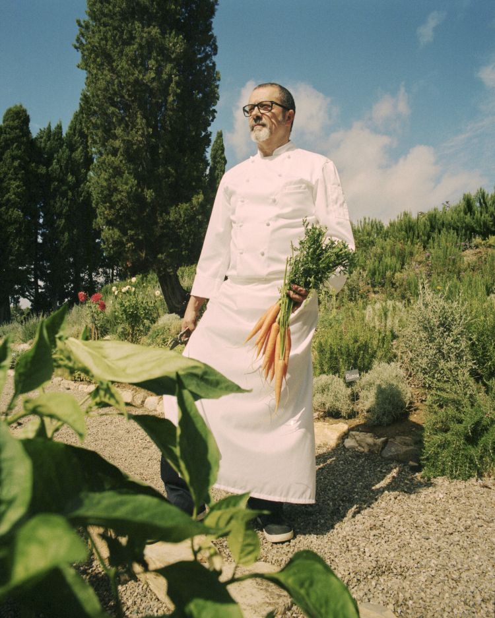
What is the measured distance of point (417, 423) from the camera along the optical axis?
381cm

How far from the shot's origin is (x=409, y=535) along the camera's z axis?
232 cm

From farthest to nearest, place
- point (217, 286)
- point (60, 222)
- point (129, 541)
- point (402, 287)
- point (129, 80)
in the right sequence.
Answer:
point (60, 222) > point (129, 80) > point (402, 287) > point (217, 286) > point (129, 541)

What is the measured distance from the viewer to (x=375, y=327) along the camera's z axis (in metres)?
5.07

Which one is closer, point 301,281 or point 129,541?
point 129,541

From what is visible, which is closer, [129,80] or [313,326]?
[313,326]

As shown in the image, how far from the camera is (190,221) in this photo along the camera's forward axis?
1177cm

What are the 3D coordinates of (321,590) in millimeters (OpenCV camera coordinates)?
(55, 208, 355)

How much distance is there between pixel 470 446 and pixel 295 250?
1.73 meters

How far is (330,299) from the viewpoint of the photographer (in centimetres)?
668

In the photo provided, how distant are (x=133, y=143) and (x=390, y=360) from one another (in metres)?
9.07

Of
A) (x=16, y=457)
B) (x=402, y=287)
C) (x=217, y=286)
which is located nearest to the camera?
(x=16, y=457)

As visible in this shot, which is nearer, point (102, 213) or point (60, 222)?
point (102, 213)

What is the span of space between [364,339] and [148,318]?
481 cm

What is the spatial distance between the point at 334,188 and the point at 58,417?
2297mm

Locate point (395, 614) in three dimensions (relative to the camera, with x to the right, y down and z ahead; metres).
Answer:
(0.53, 1.10, 1.73)

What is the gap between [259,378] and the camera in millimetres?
2336

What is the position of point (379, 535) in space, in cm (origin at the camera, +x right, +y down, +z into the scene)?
(65, 111, 235)

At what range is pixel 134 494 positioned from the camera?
11.5 inches

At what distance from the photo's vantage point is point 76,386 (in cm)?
579

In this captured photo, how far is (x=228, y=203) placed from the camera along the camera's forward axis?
107 inches

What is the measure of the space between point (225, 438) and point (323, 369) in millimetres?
2474

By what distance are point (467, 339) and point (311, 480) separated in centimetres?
247
